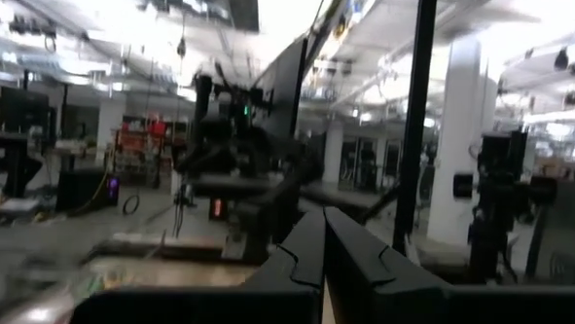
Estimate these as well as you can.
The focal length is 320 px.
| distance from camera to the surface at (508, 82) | 416 cm |
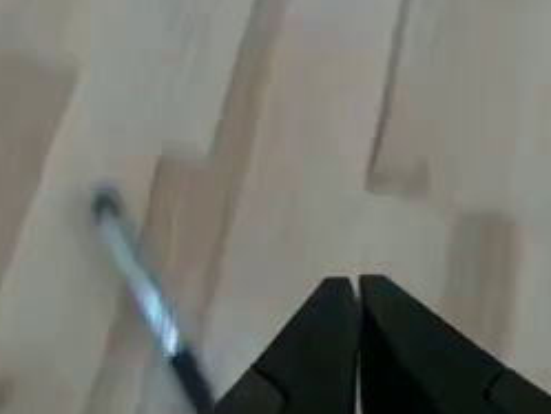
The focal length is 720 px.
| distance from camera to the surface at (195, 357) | 18 cm |
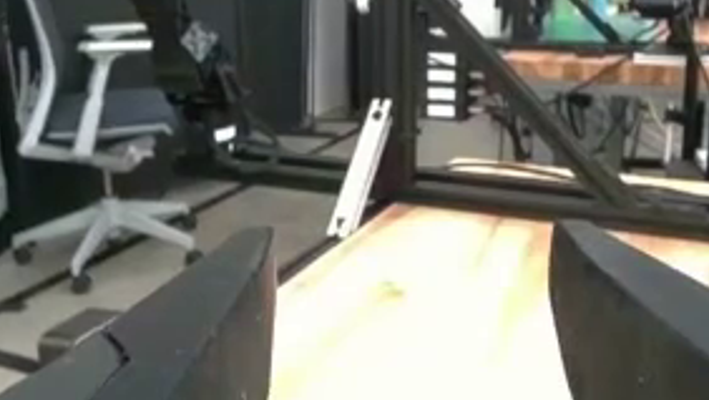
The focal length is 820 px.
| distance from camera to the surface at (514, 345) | 55 cm |
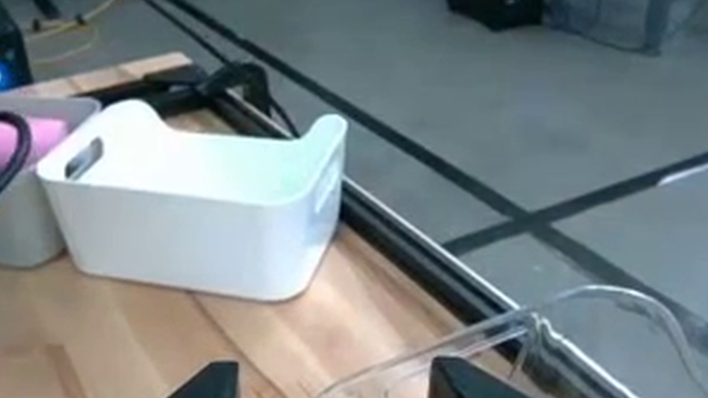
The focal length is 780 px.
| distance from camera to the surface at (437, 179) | 240 cm |
